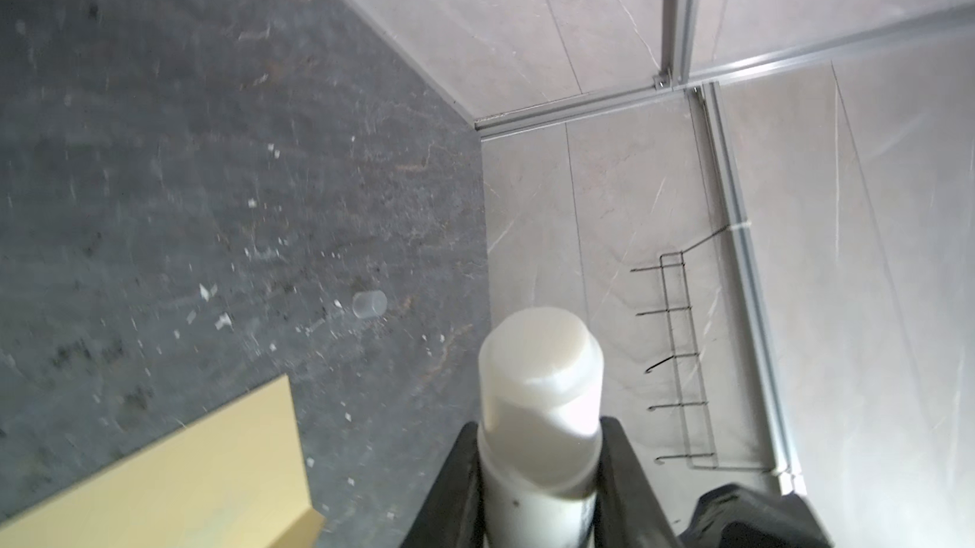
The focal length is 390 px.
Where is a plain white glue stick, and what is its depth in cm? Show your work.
Position in the image: (540, 356)
Edge pixels: (478, 449), (599, 451)
Apparent size = √((599 - 478)² + (451 - 449)²) = 121 px
Real size ≈ 2.3 cm
Distance = focal length × real size / apparent size = 390 × 2.3 / 121 = 7.4 cm
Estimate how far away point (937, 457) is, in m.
0.584
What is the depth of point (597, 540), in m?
0.069
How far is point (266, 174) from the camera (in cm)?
34.4
